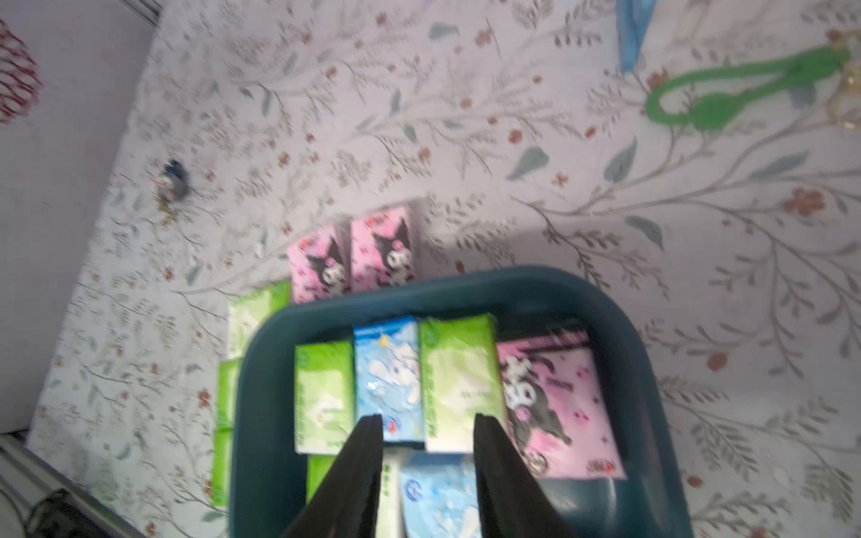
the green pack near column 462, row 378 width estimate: 4.9 cm
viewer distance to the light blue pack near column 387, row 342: 20.9 cm
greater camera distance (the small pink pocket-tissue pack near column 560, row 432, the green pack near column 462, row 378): The green pack
